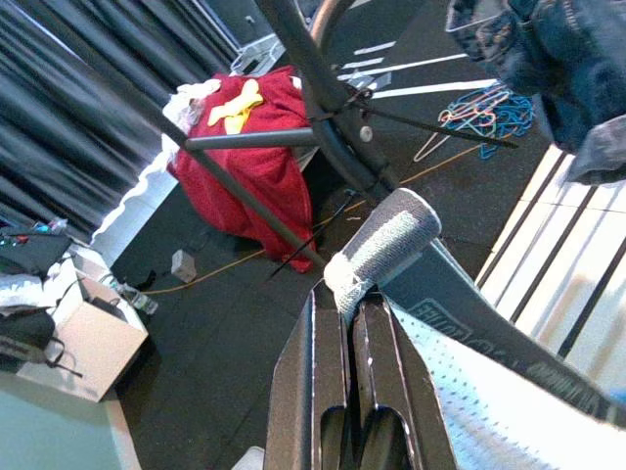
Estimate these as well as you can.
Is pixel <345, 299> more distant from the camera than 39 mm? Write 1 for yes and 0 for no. 1
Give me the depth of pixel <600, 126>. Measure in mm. 317
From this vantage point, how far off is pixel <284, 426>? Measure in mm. 67
